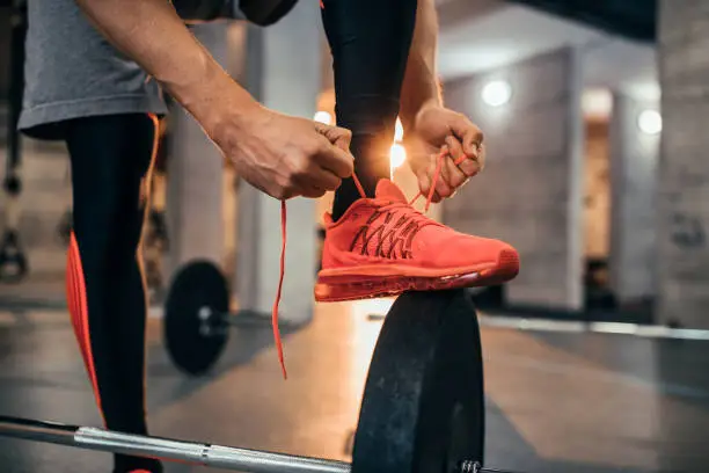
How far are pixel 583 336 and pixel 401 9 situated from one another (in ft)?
8.51

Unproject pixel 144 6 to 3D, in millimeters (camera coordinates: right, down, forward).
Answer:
(-184, -202, 584)

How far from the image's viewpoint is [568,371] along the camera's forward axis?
83.6 inches

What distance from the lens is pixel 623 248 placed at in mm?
6711

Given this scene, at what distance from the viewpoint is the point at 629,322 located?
13.8ft

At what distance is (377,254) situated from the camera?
71 centimetres

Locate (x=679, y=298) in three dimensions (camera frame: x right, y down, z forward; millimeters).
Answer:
(1642, 313, 3365)

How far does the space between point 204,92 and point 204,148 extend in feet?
15.4

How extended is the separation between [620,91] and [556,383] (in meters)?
5.57

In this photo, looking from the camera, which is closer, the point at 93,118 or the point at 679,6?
the point at 93,118

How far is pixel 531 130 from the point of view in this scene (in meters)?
5.58

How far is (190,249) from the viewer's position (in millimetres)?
4973

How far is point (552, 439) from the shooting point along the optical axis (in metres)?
1.29

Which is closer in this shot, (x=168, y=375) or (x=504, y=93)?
(x=168, y=375)

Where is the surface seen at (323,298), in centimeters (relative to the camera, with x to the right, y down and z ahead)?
(-3, 7, 75)

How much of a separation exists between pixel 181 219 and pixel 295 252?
6.06 feet

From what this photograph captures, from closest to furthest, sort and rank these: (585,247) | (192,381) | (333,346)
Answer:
(192,381) → (333,346) → (585,247)

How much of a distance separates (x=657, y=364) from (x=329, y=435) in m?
1.51

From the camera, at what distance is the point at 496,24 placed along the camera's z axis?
4.84 metres

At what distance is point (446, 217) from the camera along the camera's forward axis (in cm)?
624

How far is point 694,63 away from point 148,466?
3.37m

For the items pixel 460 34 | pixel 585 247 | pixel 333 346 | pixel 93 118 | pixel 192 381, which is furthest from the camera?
pixel 585 247

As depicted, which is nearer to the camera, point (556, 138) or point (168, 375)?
point (168, 375)
